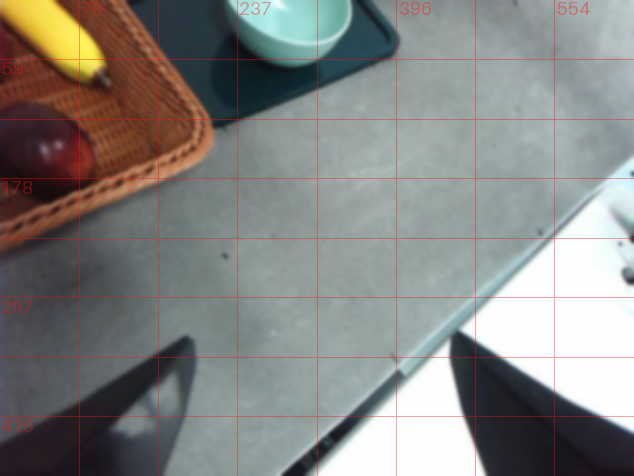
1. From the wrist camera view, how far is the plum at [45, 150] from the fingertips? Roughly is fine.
25 cm
